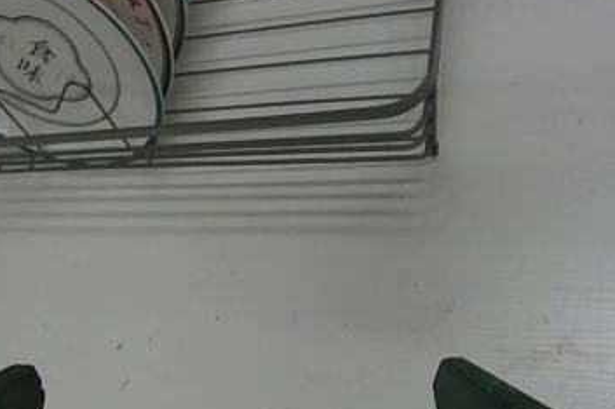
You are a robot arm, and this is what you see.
| the dish rack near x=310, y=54 lateral side relative to the gripper | Right. |
| lateral move to align with the white plate near x=32, y=56 | 14.4 cm to the left. |
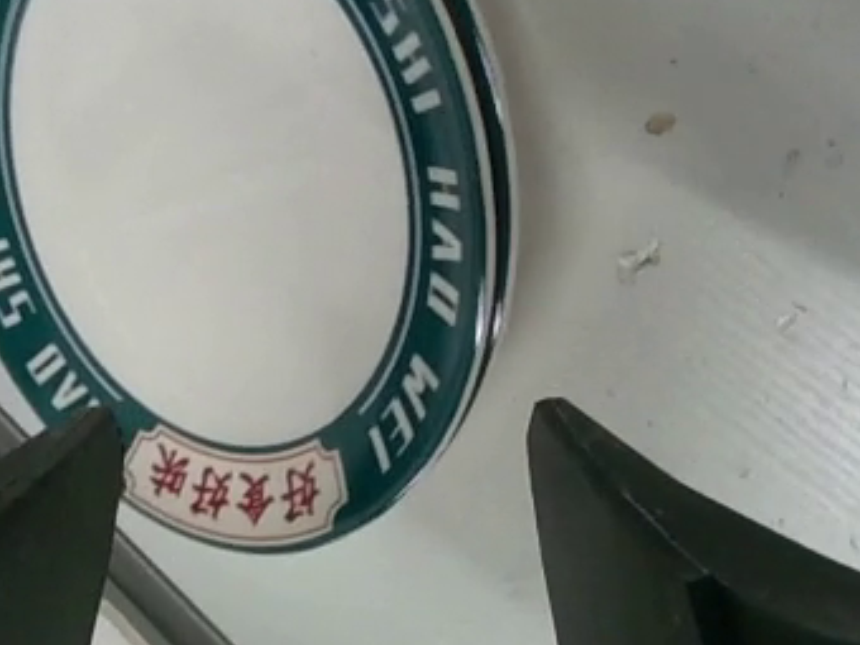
| the teal-banded plate near x=221, y=170 lateral side relative to the gripper | Left. |
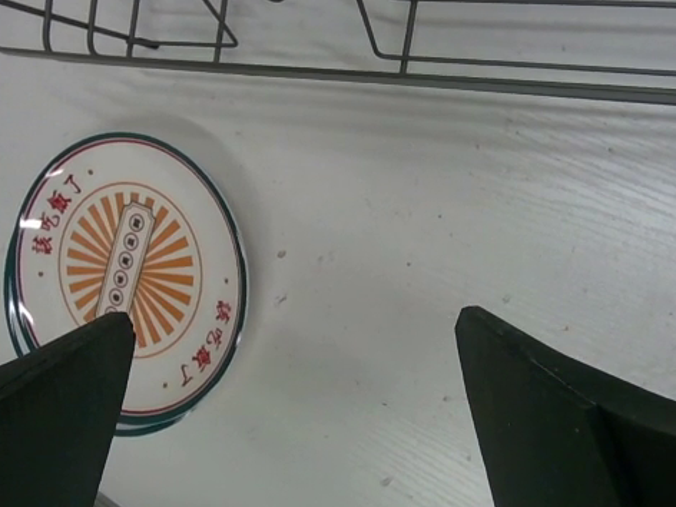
| the dish rack near x=607, y=0 lateral side relative to the gripper | Right. |
